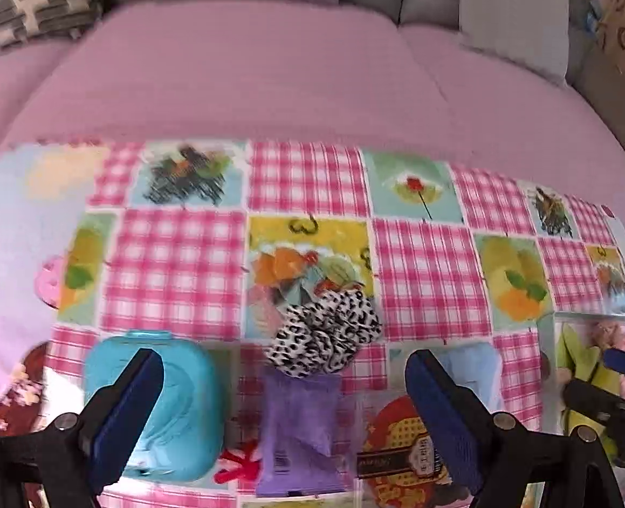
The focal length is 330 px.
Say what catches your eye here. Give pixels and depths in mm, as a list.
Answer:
- purple packet [298,430]: 212 mm
- pink cover [239,76]: 432 mm
- pink checked tablecloth [174,264]: 274 mm
- teal soft case [170,409]: 148 mm
- black-and-white spotted scrunchie [322,331]: 237 mm

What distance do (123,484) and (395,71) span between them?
0.681 metres

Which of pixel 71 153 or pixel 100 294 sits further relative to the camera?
pixel 71 153

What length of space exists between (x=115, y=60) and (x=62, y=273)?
413 mm

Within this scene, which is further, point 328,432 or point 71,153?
point 71,153

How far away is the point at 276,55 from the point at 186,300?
1.377ft

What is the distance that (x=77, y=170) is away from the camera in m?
0.300

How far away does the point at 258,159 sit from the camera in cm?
34.3

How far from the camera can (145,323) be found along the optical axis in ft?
0.809

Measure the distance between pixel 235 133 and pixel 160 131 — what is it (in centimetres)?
9.7

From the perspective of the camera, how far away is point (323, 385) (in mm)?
237

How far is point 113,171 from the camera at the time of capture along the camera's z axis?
1.007ft

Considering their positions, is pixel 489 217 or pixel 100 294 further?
pixel 489 217

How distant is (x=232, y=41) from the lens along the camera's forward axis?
474 millimetres

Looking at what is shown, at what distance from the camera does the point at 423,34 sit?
0.695m

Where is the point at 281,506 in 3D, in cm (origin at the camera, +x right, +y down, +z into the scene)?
(-1.9, 19.3, 20.0)

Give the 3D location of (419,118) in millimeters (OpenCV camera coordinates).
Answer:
(168, -207, 462)

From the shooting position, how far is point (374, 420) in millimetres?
189
